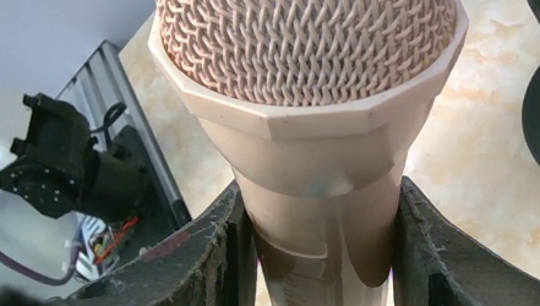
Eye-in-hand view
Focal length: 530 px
[request] Estimate the distance between the camera and the surface at (273, 194). Give it in inches. Roughly is fine.
[reply] 4 in
[request] Which one's further back, the surface at (385, 17) or the surface at (470, 78)?
[reply] The surface at (470, 78)
[request] Determine whether the surface at (43, 130) is located at a distance greater than 40 in from the camera.
[reply] Nope
[request] Depth to the surface at (503, 290), please. Give it in inches. Roughly is fine.
[reply] 3 in
[request] What's the depth of the surface at (476, 203) in this frame? Give it in inches. Roughly is fine.
[reply] 13 in
